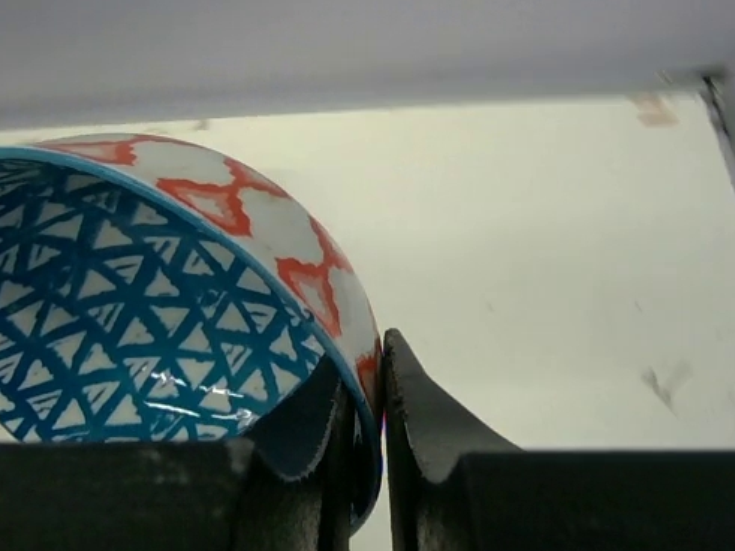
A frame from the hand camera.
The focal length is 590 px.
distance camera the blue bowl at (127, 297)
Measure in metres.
Roughly 0.170 m
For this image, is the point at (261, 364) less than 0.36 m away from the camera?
Yes
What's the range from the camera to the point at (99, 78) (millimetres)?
Roughly 509 mm
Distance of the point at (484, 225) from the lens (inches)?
Roughly 18.4 in
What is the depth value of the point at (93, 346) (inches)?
Roughly 6.7 in
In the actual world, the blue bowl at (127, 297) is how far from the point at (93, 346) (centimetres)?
Roughly 1.7 cm
